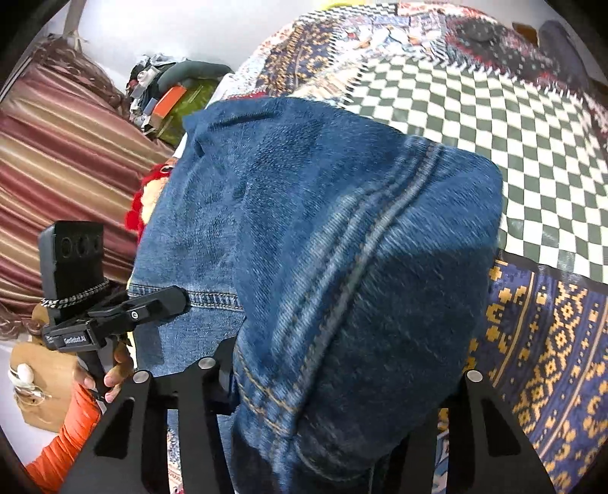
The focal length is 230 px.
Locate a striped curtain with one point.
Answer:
[57,152]

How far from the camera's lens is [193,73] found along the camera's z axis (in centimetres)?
103.2

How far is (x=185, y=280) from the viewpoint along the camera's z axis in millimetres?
134

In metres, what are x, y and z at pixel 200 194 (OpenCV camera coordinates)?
(-0.070, -0.041, 0.140)

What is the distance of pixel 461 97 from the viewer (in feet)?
0.428

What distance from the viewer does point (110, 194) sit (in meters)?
1.208

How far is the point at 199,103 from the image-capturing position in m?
1.195

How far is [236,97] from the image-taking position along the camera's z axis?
0.422m

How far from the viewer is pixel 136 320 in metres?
0.116

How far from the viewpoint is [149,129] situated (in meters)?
1.190

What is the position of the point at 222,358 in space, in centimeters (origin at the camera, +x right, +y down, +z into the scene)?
(-3.2, 3.9, 7.9)

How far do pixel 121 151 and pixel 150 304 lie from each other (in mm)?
1876

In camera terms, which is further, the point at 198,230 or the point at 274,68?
the point at 274,68

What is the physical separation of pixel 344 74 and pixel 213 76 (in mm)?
1575

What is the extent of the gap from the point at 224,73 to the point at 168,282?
1725 millimetres

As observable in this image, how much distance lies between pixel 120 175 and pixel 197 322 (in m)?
1.862

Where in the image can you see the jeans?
(342, 236)

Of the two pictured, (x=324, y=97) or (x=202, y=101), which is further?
(x=202, y=101)

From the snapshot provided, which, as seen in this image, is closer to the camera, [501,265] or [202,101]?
[501,265]
